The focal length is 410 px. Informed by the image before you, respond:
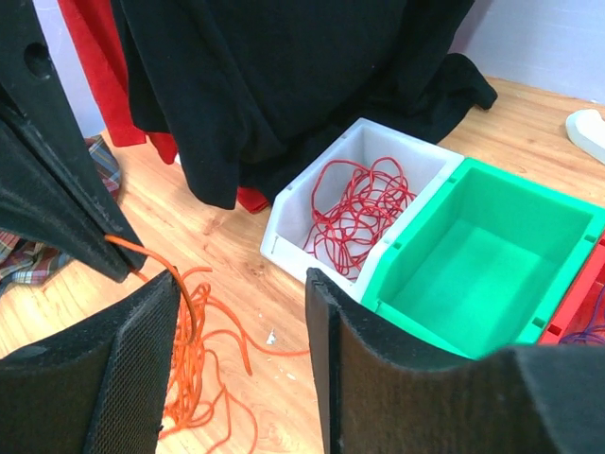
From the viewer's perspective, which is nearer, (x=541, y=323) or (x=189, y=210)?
(x=541, y=323)

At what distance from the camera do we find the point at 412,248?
37.2 centimetres

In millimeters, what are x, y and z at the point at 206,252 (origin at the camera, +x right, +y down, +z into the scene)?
(-114, 30, 474)

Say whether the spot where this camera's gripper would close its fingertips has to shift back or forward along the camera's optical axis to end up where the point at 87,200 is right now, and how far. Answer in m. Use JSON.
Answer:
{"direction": "back", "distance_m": 0.023}

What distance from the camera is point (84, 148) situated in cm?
12.1

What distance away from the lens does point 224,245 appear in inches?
18.73

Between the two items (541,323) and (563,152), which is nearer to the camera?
(541,323)

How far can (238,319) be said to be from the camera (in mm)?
416

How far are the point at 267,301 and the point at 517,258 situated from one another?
24.9cm

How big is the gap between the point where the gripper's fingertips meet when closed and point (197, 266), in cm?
33.1

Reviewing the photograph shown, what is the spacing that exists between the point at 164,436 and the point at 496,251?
0.36m

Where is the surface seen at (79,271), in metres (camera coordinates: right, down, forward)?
(-0.277, 0.056, 0.479)

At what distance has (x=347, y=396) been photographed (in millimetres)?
77

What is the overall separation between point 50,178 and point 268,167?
14.48 inches

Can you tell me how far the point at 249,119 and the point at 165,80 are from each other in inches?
3.33

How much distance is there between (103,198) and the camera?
13.0 cm

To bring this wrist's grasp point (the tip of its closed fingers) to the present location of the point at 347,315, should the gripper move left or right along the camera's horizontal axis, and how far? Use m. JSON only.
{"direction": "right", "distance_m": 0.032}

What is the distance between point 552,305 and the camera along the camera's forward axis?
0.31 m

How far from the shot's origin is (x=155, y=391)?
0.341 feet

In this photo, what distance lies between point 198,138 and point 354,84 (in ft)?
0.77

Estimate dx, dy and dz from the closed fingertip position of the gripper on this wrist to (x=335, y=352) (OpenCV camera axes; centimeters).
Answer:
(2.9, 0.8, -5.8)

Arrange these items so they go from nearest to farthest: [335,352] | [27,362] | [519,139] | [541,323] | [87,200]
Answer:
1. [27,362]
2. [335,352]
3. [87,200]
4. [541,323]
5. [519,139]

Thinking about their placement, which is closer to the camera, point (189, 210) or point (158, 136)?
point (158, 136)

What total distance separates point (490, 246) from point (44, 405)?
438 millimetres

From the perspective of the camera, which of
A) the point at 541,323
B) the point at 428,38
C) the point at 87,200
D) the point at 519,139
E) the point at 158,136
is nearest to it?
the point at 87,200

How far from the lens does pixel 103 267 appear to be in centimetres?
14.1

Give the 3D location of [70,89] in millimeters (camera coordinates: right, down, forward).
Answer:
(-377, -224, 620)
